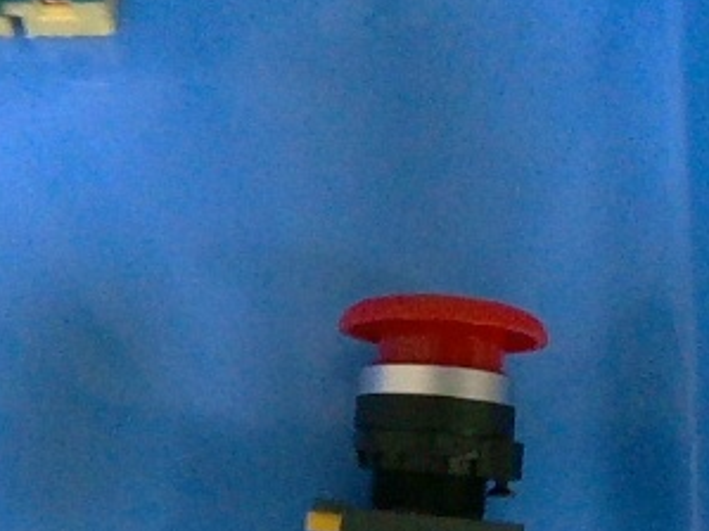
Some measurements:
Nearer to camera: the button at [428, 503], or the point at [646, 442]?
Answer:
the button at [428, 503]
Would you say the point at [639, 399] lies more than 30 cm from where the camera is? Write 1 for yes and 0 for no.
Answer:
0
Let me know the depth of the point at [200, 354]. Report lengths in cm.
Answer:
approx. 19.3 cm
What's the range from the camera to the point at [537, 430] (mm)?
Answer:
approx. 191 mm
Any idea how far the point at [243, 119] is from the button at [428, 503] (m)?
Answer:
approx. 0.097 m
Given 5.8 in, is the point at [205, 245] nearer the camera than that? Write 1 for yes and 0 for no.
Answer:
0
